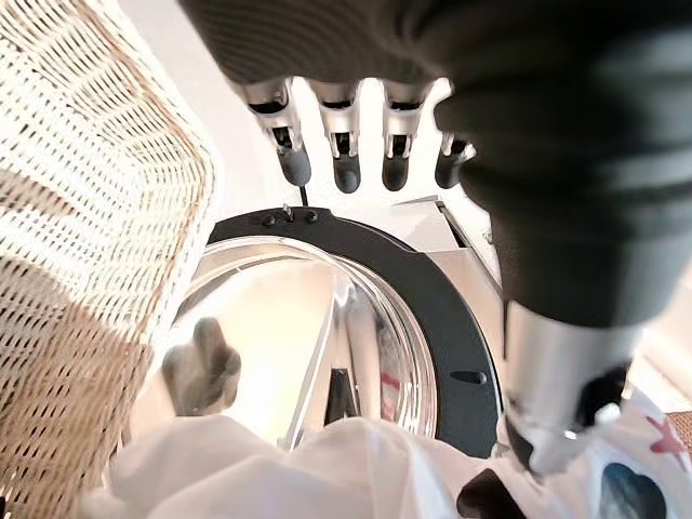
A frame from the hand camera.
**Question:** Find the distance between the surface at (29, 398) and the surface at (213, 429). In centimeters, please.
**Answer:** 14.8 centimeters

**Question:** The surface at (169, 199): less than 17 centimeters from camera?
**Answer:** no

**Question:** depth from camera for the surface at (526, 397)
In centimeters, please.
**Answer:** 7.7 centimeters

